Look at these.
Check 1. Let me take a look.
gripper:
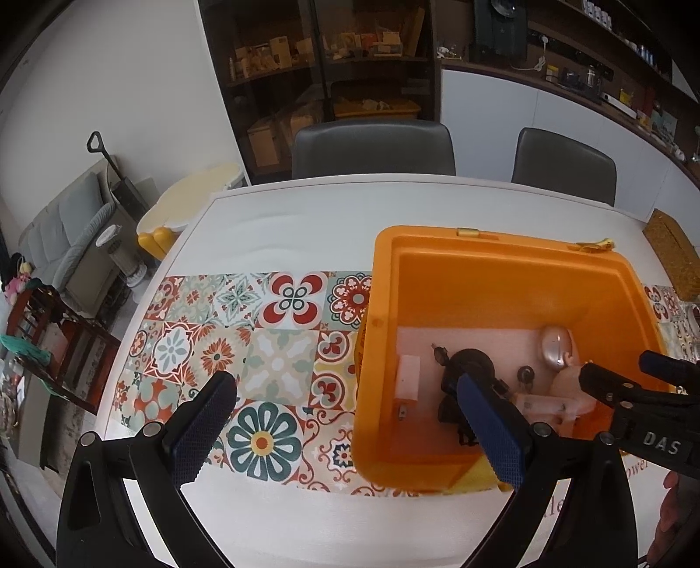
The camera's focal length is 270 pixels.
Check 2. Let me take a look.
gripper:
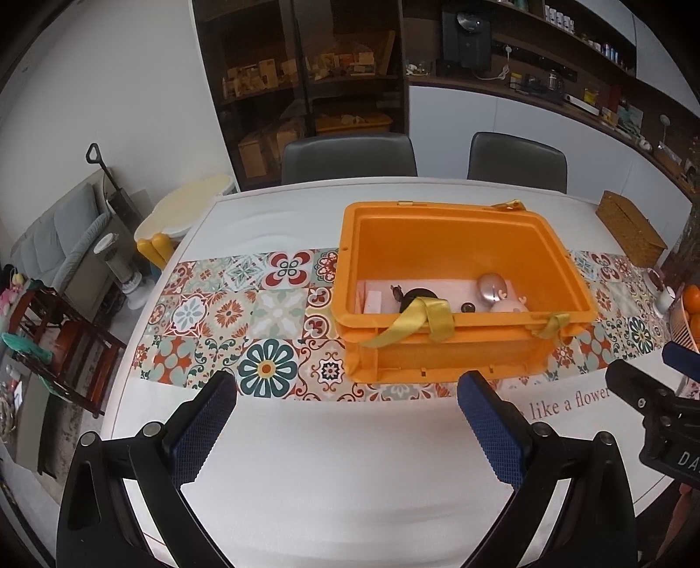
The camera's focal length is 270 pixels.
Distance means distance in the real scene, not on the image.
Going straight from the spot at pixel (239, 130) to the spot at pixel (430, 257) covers 124.6cm.
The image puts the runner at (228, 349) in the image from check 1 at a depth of 33.7cm.
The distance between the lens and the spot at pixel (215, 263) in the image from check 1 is 44.8cm.
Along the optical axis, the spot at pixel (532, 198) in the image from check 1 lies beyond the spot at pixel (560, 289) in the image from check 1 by 25.9cm.
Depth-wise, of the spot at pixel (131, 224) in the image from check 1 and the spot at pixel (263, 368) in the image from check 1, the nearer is the spot at pixel (263, 368) in the image from check 1.
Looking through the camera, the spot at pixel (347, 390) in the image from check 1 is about 29.0cm away.
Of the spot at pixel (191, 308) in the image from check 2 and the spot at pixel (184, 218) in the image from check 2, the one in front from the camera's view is the spot at pixel (191, 308) in the image from check 2.
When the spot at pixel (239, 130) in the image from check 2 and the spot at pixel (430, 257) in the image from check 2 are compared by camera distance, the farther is the spot at pixel (239, 130) in the image from check 2.
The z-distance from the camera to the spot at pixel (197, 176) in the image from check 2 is 146.1cm.
